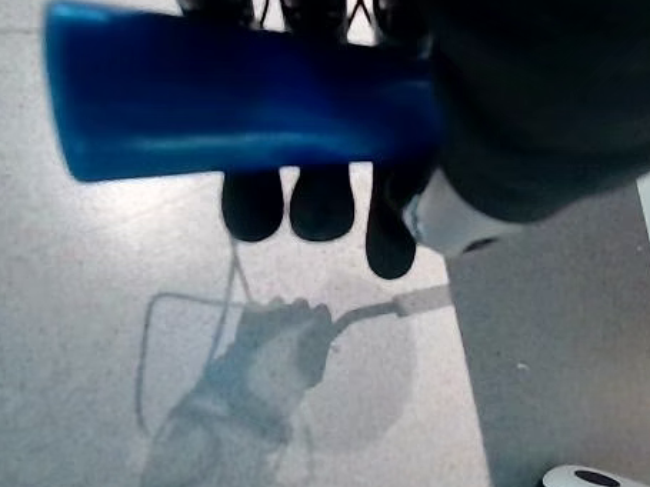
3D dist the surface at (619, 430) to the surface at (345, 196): 0.540 m
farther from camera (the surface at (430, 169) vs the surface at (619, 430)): the surface at (619, 430)
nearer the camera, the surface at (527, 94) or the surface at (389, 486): the surface at (527, 94)
